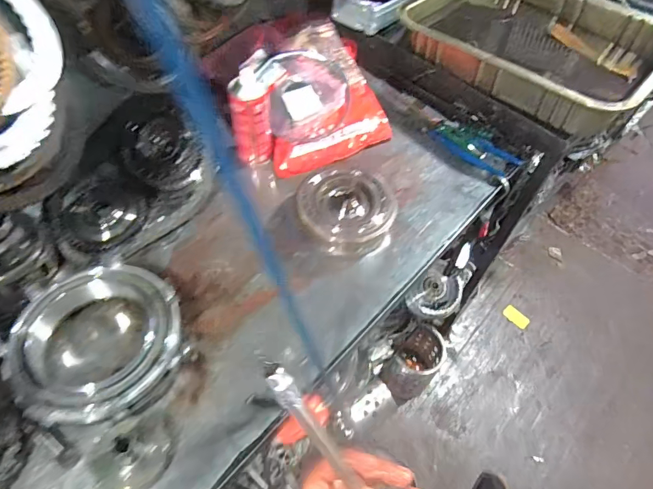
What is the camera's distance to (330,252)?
755mm

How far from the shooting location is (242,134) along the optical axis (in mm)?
798

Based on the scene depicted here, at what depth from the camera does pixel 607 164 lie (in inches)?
81.32

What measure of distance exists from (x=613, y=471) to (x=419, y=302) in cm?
86.1

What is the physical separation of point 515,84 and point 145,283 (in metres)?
0.742

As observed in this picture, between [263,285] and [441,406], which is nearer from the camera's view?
[263,285]

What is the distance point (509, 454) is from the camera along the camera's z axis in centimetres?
134.2

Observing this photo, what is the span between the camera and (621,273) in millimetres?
1653

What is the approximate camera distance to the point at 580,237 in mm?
1772

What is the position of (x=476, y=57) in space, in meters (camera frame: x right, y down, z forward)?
(0.295, -0.367, 0.846)

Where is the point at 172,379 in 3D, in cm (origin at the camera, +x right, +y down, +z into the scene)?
(-22.2, 19.5, 62.4)

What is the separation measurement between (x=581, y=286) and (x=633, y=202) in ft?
1.762

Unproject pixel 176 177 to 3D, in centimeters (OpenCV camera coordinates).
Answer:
(-27.4, -12.3, 79.5)

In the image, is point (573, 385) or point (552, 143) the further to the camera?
point (573, 385)

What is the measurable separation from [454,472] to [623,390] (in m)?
0.636

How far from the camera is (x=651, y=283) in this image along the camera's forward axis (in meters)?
1.622

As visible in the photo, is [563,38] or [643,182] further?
[643,182]

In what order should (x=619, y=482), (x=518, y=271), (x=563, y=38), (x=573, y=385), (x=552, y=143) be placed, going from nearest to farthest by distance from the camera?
(x=552, y=143) → (x=563, y=38) → (x=619, y=482) → (x=573, y=385) → (x=518, y=271)

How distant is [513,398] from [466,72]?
1.078m

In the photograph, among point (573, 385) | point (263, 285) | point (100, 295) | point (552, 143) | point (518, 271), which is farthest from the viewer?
point (518, 271)

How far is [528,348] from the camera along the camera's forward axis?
150.7 cm

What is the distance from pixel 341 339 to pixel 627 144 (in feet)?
7.111

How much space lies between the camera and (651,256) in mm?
1688
